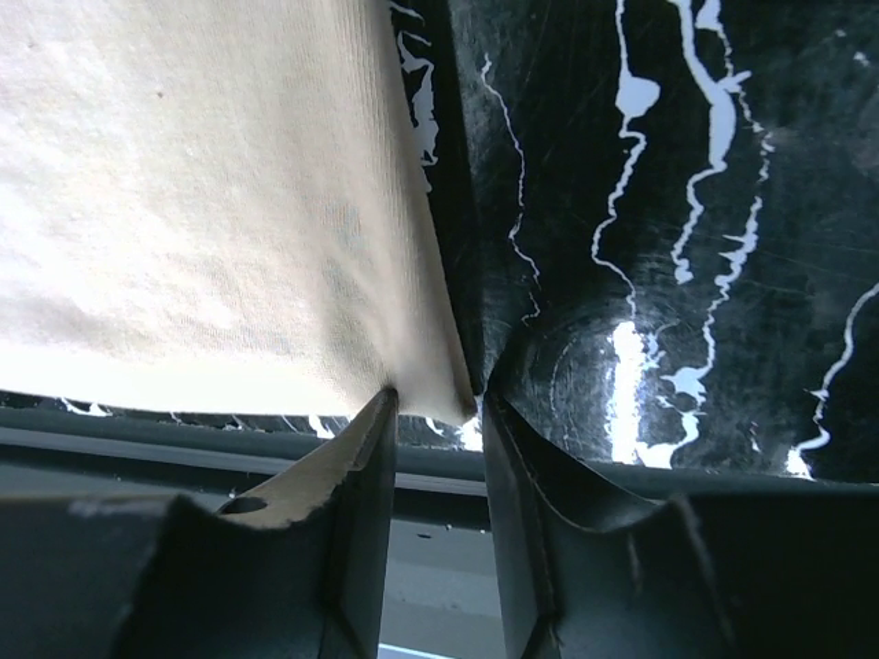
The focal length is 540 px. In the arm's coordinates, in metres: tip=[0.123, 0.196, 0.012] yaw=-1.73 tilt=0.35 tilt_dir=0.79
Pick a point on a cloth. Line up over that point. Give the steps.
Cloth: at (217, 243)
Spot straight below the gripper: (438, 405)
Offset right in the picture ~ -0.050 m
Offset up in the picture ~ 0.048 m
Picture right, in the arm's axes = (cos(yaw), sin(yaw)) = (cos(-1.73), sin(-1.73)) = (-0.159, -0.987)
Picture up, in the arm's axes = (-sin(yaw), cos(yaw)) = (0.987, -0.159)
Move = offset right * picture right + offset up * picture up = -0.050 * (-0.159, -0.987) + 0.048 * (0.987, -0.159) = (0.055, 0.042) m
Goal = tip + move = (0.123, 0.196) + (0.055, 0.042) = (0.178, 0.238) m
Distance to move = sqrt(0.055**2 + 0.042**2) = 0.069 m
Lined up to begin with (within 0.02 m)? 0.069 >= 0.02, so no
